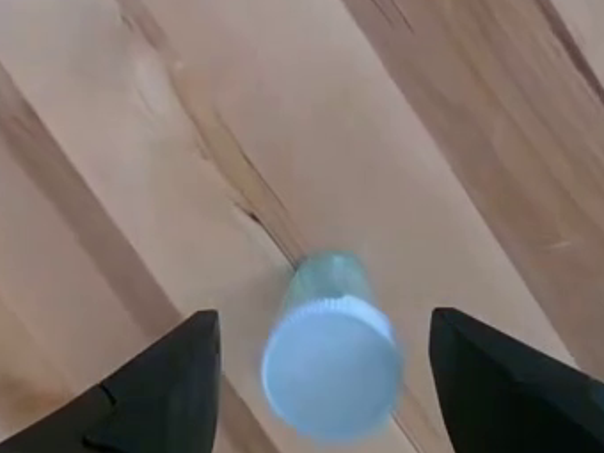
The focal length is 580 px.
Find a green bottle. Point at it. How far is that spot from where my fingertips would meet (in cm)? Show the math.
Where the fingertips would meet: pixel (335, 331), depth ≈ 10.9 cm
Green bottle: pixel (333, 356), depth ≈ 10.1 cm
Ahead = object depth − fingertip depth = 10.1 − 10.9 = -0.8 cm
Right of the fingertips ≈ -0.1 cm
Down from the fingertips ≈ 0.3 cm
Distance = √(ahead² + right² + down²) = √((-0.8)² + (-0.1)² + 0.3²) = 0.9 cm
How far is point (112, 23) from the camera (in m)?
0.158
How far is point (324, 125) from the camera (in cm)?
15.8
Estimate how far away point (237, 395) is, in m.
0.175
